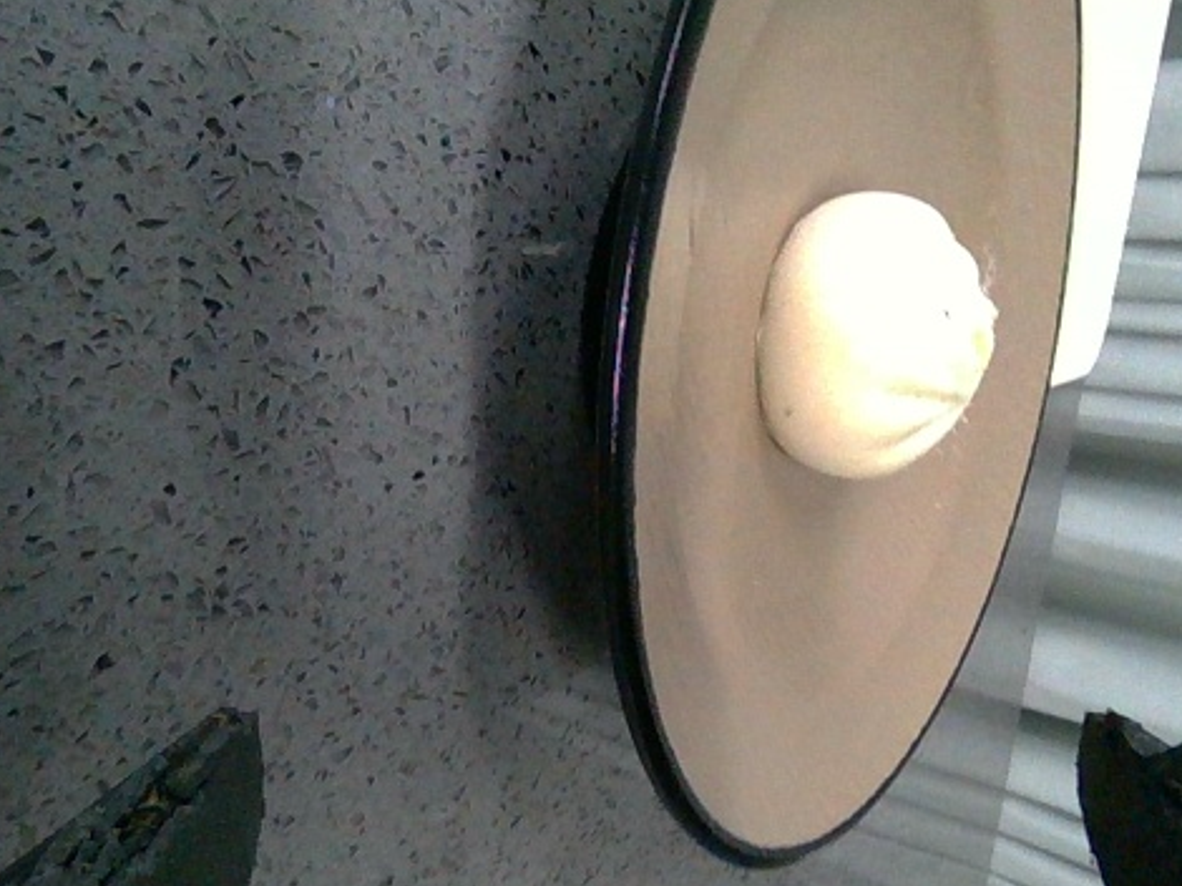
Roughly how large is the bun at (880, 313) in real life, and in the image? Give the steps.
Actual size ≈ 5.7 cm
Endpoints: (848, 477), (904, 195)
Apparent size = √((904 - 848)² + (477 - 195)²) = 288 px
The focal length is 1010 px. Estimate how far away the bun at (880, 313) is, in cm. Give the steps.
Depth = focal length · actual size / apparent size = 1010 · 5.7 / 288 = 20.0 cm
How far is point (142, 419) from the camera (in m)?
0.125
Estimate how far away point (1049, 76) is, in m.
0.247
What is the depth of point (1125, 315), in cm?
59.0
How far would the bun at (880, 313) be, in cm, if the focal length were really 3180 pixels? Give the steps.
Depth = focal length · actual size / apparent size = 3180 · 5.7 / 288 = 62.9 cm
